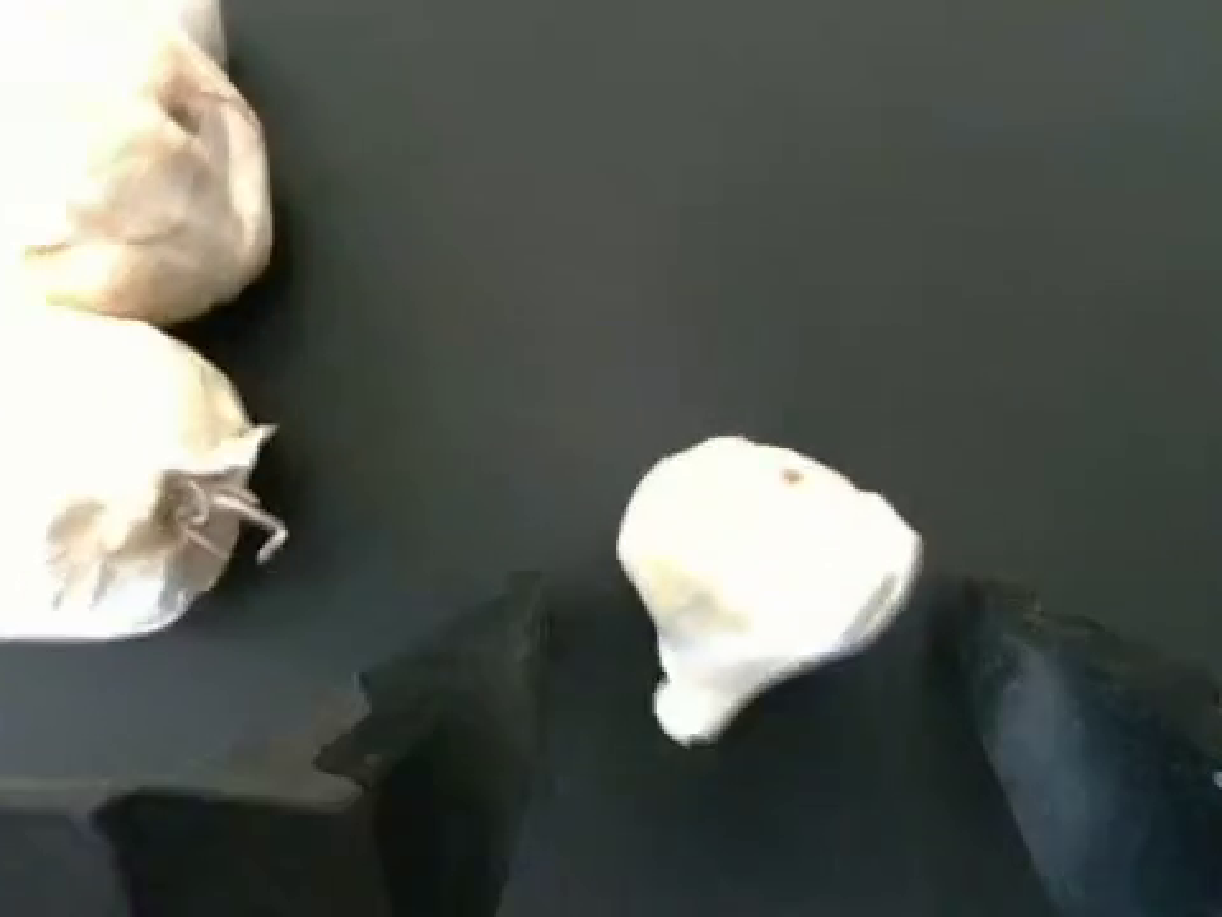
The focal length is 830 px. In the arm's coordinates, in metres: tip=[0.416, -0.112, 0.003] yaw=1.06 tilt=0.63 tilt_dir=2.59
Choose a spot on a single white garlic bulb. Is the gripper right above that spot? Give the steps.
Single white garlic bulb: pixel (759, 599)
Where the gripper would land: (760, 611)
Gap right in the image ≈ -0.002 m
Gap up in the image ≈ 0.000 m
Image right, in the arm's axes = (cos(yaw), sin(yaw)) = (cos(1.06), sin(1.06)) = (0.489, 0.872)
Image up, in the arm's axes = (-sin(yaw), cos(yaw)) = (-0.872, 0.489)
Move = gap right × image right + gap up × image up = -0.002 × (0.489, 0.872) + 0.000 × (-0.872, 0.489) = (-0.001, -0.002) m
Goal = tip + move = (0.416, -0.112) + (-0.001, -0.002) = (0.415, -0.114) m
Distance to move = √((-0.001)² + (-0.002)²) = 0.002 m
Lined up (within 0.02 m)? 0.002 < 0.02, so yes
